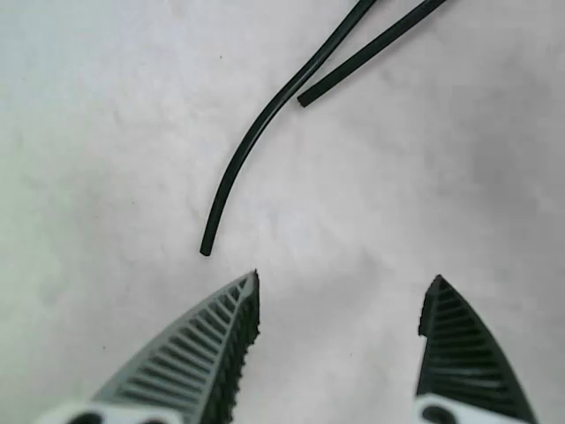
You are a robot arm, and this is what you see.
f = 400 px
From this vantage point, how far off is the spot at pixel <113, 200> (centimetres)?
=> 15.6 centimetres or so.
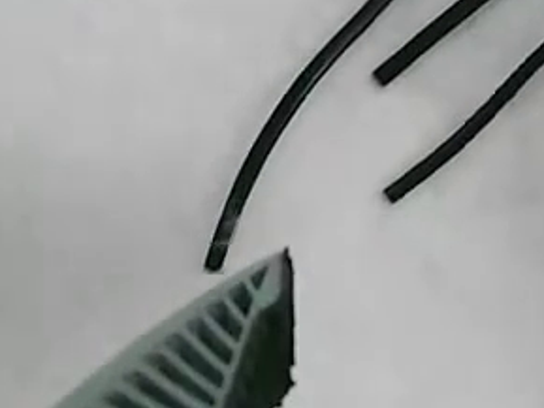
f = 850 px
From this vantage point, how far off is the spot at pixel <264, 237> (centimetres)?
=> 22.8 centimetres or so.
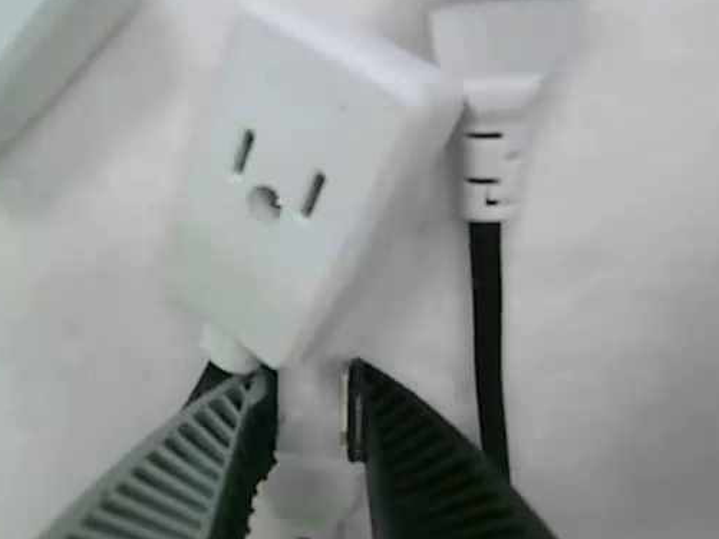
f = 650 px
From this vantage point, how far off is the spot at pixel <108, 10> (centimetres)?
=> 10.0 centimetres or so.
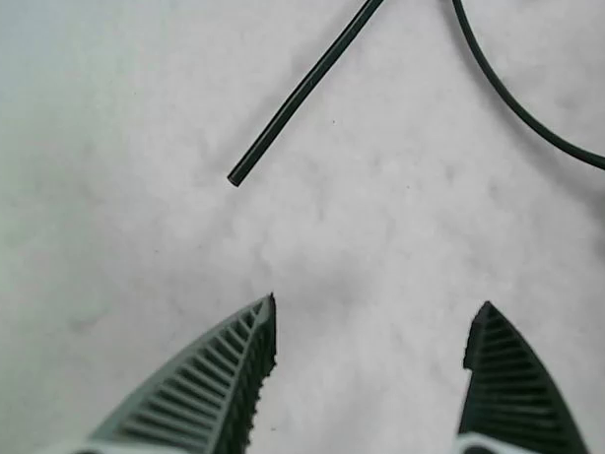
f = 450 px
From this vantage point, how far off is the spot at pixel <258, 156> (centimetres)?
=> 15.8 centimetres or so.
